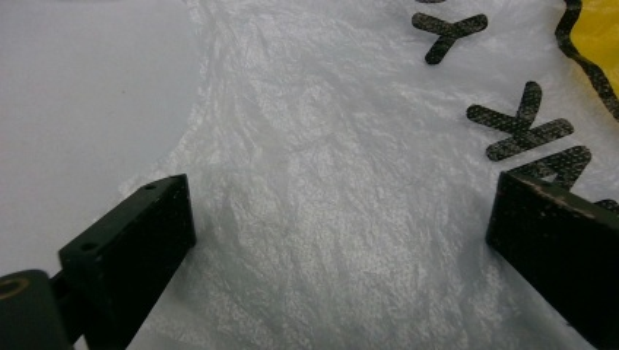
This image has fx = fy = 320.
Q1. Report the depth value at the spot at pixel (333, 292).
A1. Roughly 8.9 centimeters

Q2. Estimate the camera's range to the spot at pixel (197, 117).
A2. Roughly 11.3 centimeters

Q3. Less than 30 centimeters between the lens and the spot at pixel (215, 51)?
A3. Yes

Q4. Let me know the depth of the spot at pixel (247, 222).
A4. Roughly 9.8 centimeters

